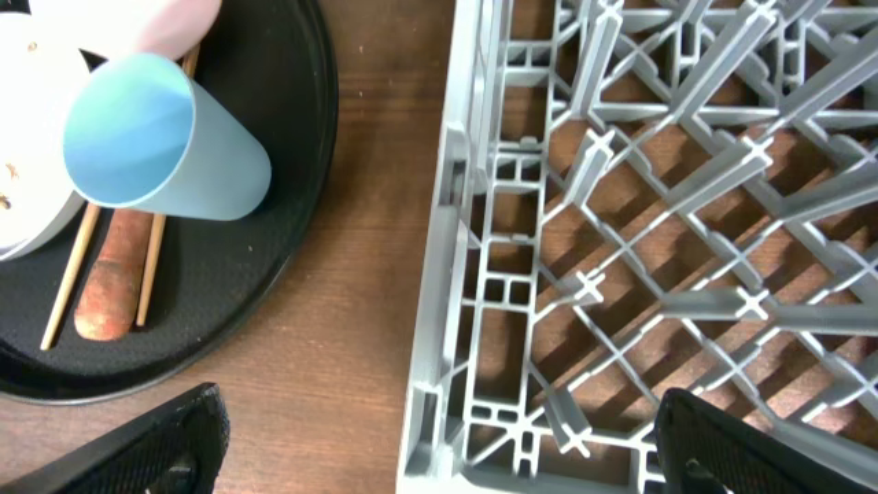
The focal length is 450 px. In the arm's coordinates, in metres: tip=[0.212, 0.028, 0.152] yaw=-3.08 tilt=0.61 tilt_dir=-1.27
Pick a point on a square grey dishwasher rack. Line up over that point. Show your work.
Square grey dishwasher rack: at (650, 262)
Spot straight below the gripper: (484, 354)
Gap right in the picture: about 0.091 m
Gap up in the picture: about 0.049 m
Picture right, in the arm's axes = (cos(yaw), sin(yaw)) = (cos(-3.08), sin(-3.08)) = (-0.998, -0.062)
Picture up, in the arm's axes = (-sin(yaw), cos(yaw)) = (0.062, -0.998)
Move = gap right * picture right + gap up * picture up = 0.091 * (-0.998, -0.062) + 0.049 * (0.062, -0.998) = (-0.088, -0.055) m
Goal = tip + move = (0.212, 0.028) + (-0.088, -0.055) = (0.124, -0.027) m
Distance to move = sqrt((-0.088)^2 + (-0.055)^2) = 0.104 m
Already lined up (within 0.02 m)? 0.104 >= 0.02, so no
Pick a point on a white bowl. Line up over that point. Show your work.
White bowl: at (44, 69)
Spot straight below the gripper: (484, 354)
Gap right in the picture: about -0.325 m
Gap up in the picture: about 0.202 m
Picture right, in the arm's axes = (cos(yaw), sin(yaw)) = (cos(-3.08), sin(-3.08)) = (-0.998, -0.062)
Picture up, in the arm's axes = (-sin(yaw), cos(yaw)) = (0.062, -0.998)
Move = gap right * picture right + gap up * picture up = -0.325 * (-0.998, -0.062) + 0.202 * (0.062, -0.998) = (0.337, -0.181) m
Goal = tip + move = (0.212, 0.028) + (0.337, -0.181) = (0.549, -0.153) m
Distance to move = sqrt(0.337^2 + (-0.181)^2) = 0.383 m
Already lined up (within 0.02 m)? 0.383 >= 0.02, so no
